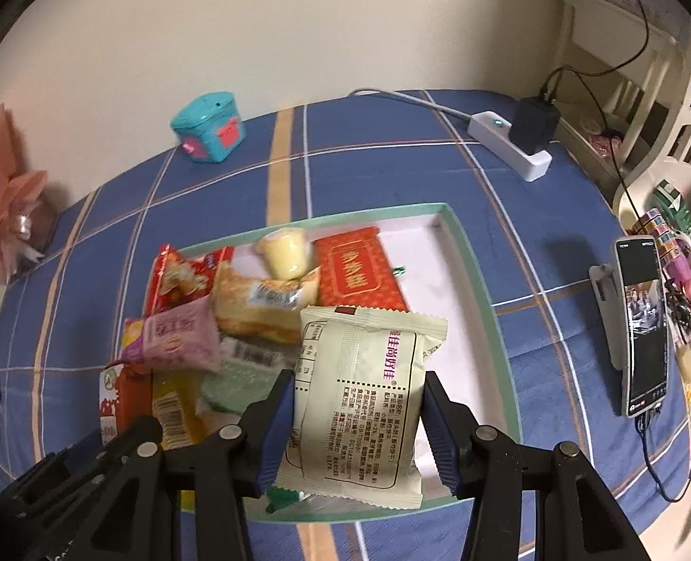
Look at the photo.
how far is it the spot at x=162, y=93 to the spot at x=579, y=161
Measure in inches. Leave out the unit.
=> 26.4
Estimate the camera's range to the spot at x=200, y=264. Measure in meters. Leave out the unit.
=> 0.234
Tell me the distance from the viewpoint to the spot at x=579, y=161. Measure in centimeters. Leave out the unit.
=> 31.7
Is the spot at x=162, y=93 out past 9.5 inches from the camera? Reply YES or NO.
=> YES
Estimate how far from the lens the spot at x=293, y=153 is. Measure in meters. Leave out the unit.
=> 0.348
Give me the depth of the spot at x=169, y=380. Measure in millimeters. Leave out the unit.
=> 194
